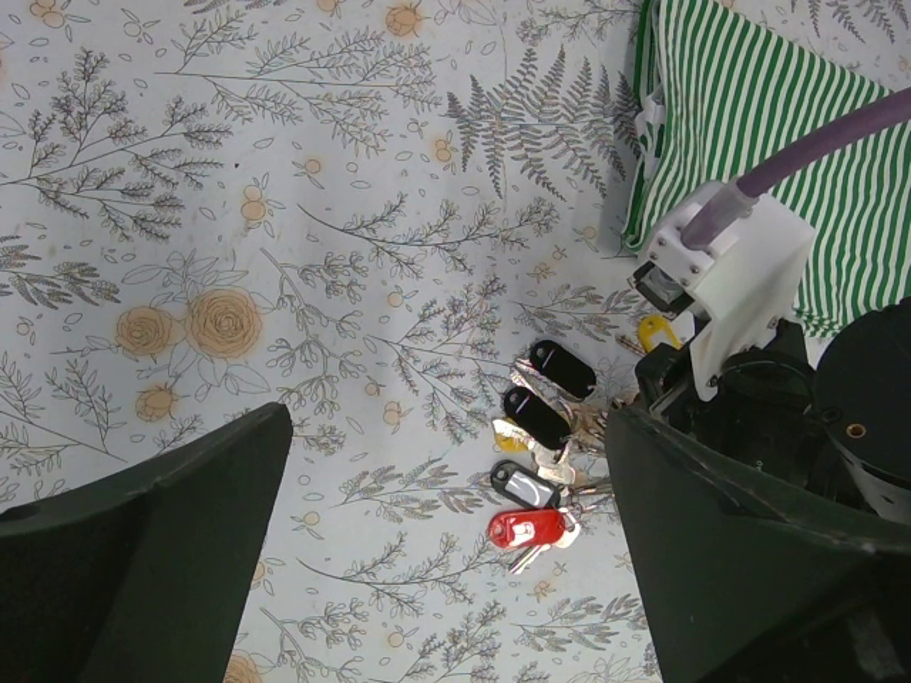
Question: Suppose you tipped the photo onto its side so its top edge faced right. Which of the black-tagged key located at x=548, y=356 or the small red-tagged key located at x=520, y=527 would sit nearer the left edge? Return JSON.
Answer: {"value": "the small red-tagged key"}

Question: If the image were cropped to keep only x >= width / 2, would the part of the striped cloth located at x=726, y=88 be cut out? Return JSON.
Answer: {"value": "no"}

